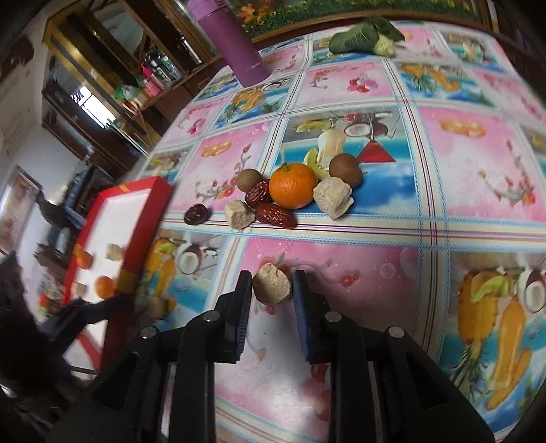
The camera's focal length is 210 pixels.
Measured side to side, is the tangerine at (x=292, y=182) larger than 2 in? Write 1 for yes and 0 for no.
0

